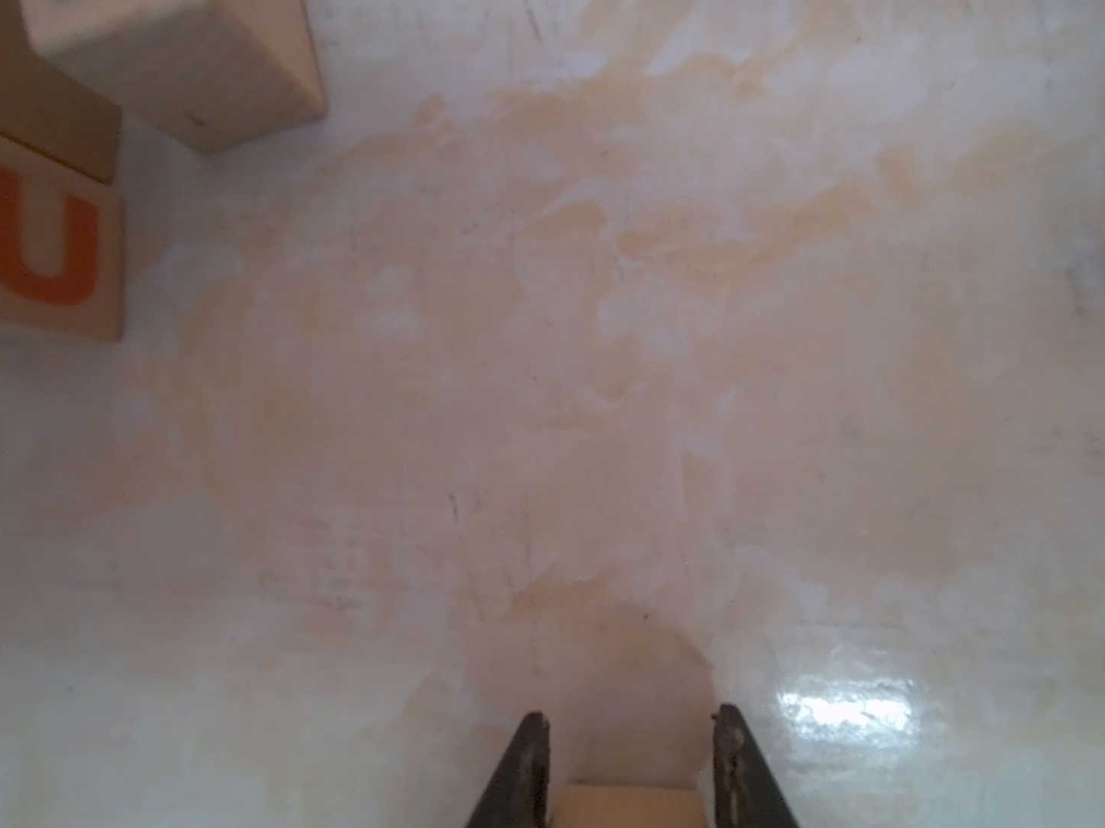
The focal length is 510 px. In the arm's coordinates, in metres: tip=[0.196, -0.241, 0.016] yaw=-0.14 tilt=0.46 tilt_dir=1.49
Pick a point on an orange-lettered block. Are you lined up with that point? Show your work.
Orange-lettered block: pixel (38, 222)
Going straight down, the gripper lands at: (619, 715)
Offset right in the picture ≈ -0.102 m
Offset up in the picture ≈ 0.089 m
Picture right, in the arm's axes = (cos(yaw), sin(yaw)) = (cos(-0.14), sin(-0.14)) = (0.990, -0.140)
Picture up, in the arm's axes = (-sin(yaw), cos(yaw)) = (0.140, 0.990)
Move = offset right × picture right + offset up × picture up = -0.102 × (0.990, -0.140) + 0.089 × (0.140, 0.990) = (-0.089, 0.102) m
New position = tip + move = (0.196, -0.241) + (-0.089, 0.102) = (0.107, -0.139) m
Length of the move = √((-0.089)² + 0.102²) = 0.135 m
Lined up (within 0.02 m)? 0.135 ≥ 0.02, so no
